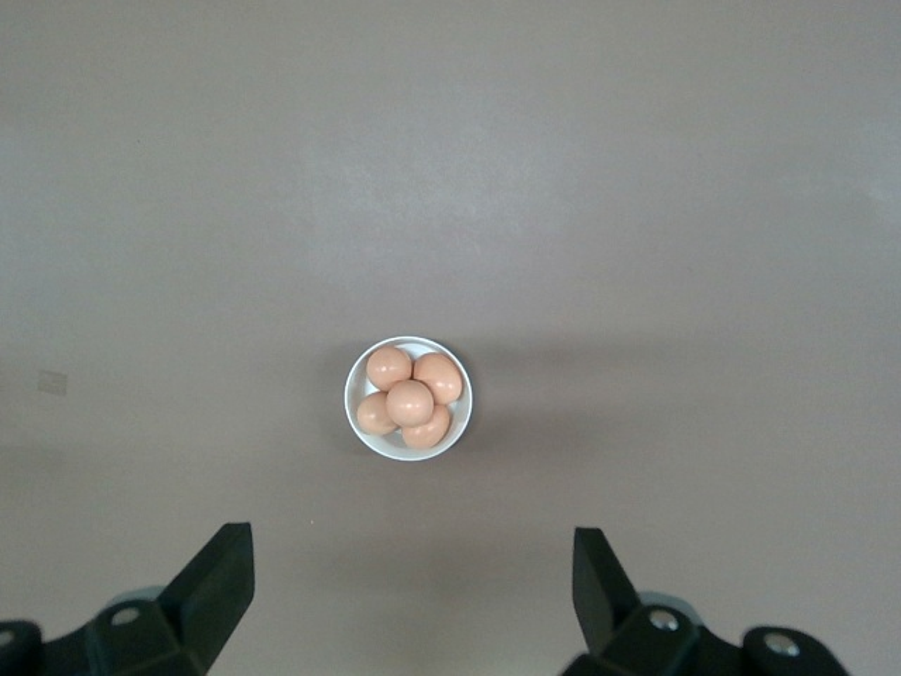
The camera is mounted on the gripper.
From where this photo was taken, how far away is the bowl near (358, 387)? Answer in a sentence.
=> The estimated depth of the bowl near (358, 387) from the camera is 52.2 centimetres.
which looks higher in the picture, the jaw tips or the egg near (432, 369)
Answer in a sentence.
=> In the picture, the egg near (432, 369) appears higher than the jaw tips.
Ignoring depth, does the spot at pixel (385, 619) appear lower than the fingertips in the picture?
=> Yes.
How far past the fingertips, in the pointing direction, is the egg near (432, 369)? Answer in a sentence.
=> Counting only the direction the gripper points, the egg near (432, 369) is ahead of the jaw tips by 34.5 centimetres.
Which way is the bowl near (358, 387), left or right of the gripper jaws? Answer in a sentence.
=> To grasp the bowl near (358, 387), the jaws have to slide left.
